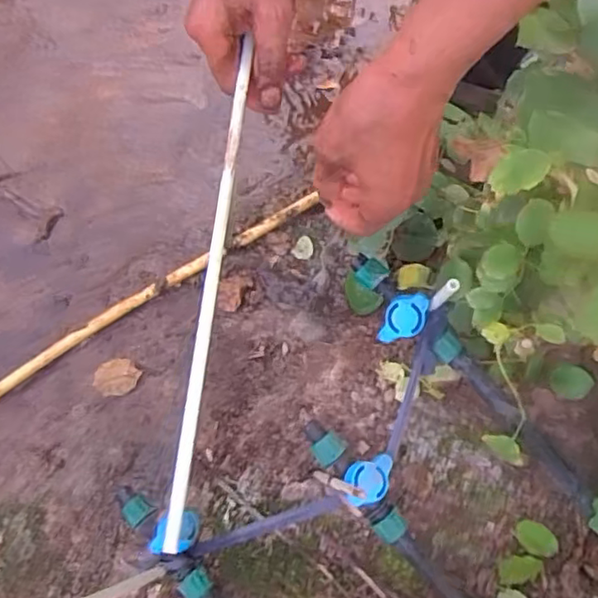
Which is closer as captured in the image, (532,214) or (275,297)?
(532,214)

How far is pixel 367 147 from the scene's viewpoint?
1.153ft

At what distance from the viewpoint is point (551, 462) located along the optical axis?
0.477 meters

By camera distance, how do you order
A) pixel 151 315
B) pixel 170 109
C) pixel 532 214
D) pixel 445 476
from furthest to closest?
pixel 170 109 > pixel 151 315 > pixel 445 476 > pixel 532 214

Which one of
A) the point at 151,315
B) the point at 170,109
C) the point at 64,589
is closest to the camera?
the point at 64,589

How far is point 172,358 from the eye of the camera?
2.274ft

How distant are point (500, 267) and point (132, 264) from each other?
1.469ft

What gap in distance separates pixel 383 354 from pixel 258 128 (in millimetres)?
344

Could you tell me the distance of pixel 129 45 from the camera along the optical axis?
0.788 m

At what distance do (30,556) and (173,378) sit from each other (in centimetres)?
22.5

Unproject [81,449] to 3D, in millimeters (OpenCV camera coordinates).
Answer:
(-231, 160, 660)

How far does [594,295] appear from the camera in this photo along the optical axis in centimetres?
26.9

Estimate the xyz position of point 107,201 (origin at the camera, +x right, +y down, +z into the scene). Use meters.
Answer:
(-0.230, -0.117, 0.747)

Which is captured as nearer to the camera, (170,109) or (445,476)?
(445,476)

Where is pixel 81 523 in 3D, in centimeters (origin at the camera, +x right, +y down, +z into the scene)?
(-22.0, 22.7, 63.0)

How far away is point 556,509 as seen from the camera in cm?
50.7

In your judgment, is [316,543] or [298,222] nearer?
[316,543]

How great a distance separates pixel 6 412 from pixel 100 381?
105mm

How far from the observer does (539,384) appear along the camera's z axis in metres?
0.528

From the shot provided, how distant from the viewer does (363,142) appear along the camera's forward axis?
35.1cm

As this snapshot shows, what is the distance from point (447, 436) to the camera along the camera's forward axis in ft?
1.770

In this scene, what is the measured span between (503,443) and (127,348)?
1.356 ft

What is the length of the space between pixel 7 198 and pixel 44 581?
1.400ft
